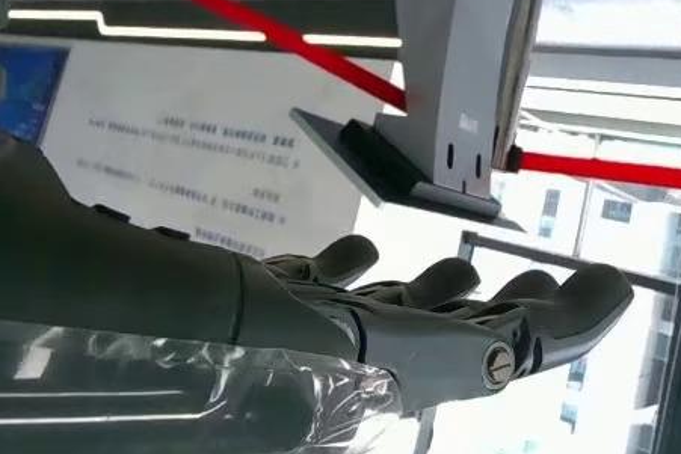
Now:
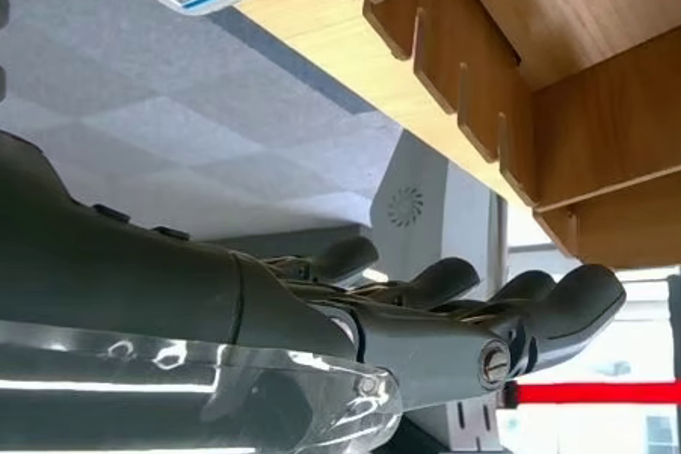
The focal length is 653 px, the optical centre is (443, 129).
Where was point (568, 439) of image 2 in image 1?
[582, 233]
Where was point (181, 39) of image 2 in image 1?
out of view
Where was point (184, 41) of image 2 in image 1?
out of view
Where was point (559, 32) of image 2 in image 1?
out of view
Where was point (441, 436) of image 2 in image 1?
[425, 169]
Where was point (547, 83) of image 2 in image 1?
out of view
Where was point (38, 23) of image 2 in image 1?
out of view
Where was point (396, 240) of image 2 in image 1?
out of view
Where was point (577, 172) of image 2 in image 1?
out of view
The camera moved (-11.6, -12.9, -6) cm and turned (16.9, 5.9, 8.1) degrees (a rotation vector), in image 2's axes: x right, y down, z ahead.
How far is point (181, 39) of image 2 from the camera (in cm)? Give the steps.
In image 1: out of view, so can't triangulate
Depth by eye ≈ 200.3 cm
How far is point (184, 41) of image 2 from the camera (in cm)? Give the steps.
In image 1: out of view, so can't triangulate
Depth by eye ≈ 200.1 cm
